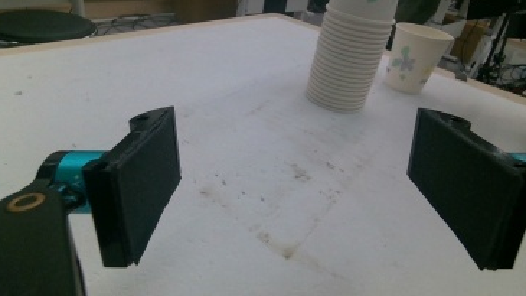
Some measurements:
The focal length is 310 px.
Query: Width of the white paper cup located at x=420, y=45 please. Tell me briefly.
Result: Around 0.06 meters, I'd say.
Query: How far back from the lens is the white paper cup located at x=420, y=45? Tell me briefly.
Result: Maybe 0.39 meters.
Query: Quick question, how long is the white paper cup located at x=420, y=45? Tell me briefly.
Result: Best guess, 0.10 meters.
